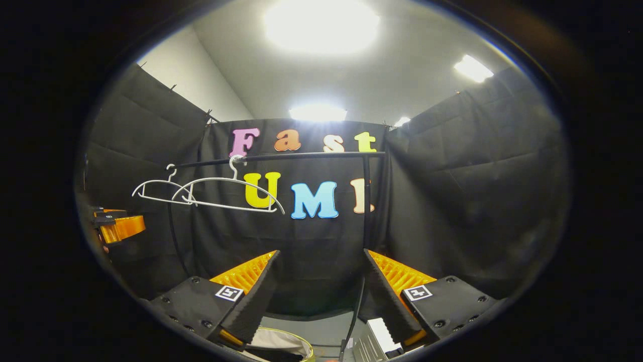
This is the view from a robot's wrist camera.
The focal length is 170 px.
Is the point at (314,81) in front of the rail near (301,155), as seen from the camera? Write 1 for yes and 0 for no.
0

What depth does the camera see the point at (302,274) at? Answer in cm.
102.1 cm

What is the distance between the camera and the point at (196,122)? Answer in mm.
1058 mm

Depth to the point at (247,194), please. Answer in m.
1.177 m

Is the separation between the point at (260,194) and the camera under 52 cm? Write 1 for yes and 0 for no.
0

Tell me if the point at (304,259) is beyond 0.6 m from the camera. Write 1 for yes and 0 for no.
1

